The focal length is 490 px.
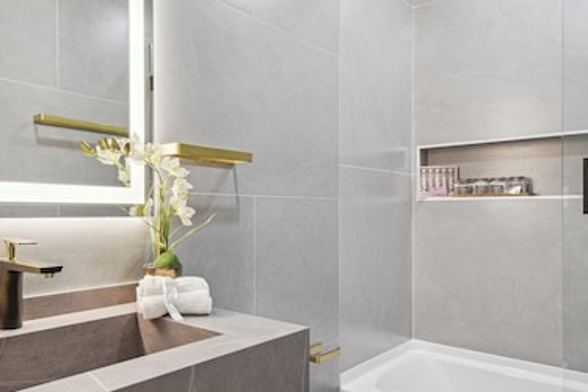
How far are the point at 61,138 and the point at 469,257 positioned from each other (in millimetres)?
2101

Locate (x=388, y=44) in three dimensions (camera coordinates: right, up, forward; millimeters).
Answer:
(467, 756, 2614)

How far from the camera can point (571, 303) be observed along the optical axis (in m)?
1.97

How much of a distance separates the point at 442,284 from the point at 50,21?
224cm

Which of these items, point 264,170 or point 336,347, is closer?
point 264,170

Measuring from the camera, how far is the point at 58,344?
999mm

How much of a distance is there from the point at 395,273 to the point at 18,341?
79.2 inches

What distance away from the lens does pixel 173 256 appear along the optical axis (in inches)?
48.0

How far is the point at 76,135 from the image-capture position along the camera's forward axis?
1.22 meters

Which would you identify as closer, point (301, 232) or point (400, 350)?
point (301, 232)

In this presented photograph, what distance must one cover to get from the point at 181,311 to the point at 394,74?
1942 mm

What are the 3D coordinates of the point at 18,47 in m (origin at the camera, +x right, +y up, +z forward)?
(-0.64, 0.34, 1.12)

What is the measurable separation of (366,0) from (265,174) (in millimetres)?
1200

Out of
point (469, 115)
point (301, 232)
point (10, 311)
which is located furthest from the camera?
point (469, 115)

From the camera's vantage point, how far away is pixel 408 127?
2.79 meters

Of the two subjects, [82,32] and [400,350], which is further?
[400,350]

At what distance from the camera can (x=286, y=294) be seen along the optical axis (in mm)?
1755

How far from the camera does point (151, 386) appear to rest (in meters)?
0.67

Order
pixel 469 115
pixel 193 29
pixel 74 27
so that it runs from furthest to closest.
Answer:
pixel 469 115 → pixel 193 29 → pixel 74 27

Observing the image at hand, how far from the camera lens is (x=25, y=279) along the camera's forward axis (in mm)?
1069

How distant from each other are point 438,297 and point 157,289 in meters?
1.95

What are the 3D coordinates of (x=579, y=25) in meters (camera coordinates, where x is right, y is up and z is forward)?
(1.11, 0.66, 2.09)

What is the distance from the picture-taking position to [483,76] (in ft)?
8.60
